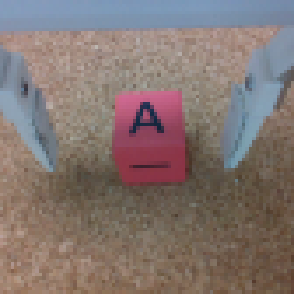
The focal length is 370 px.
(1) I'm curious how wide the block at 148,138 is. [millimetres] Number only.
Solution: 32
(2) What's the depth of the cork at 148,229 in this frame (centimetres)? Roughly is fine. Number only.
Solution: 18
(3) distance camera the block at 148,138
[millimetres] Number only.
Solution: 165
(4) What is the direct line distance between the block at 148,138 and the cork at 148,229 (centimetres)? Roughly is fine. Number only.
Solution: 5
